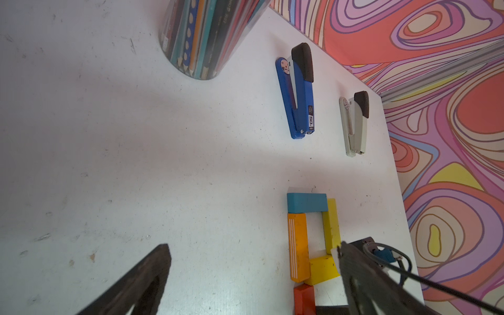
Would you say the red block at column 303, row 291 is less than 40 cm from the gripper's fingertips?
yes
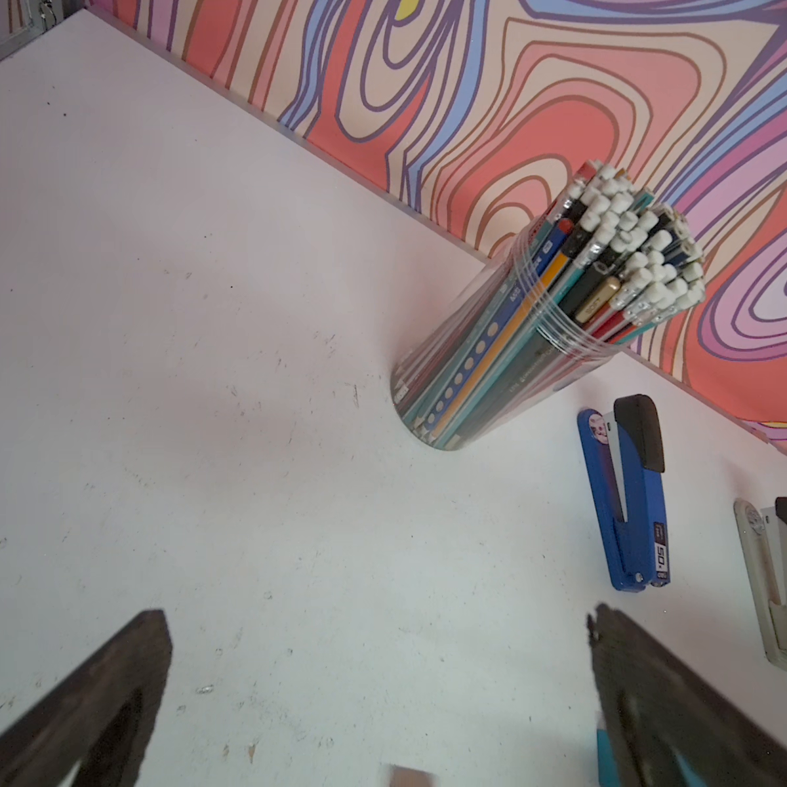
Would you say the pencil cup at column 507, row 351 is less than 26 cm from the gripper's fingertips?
yes
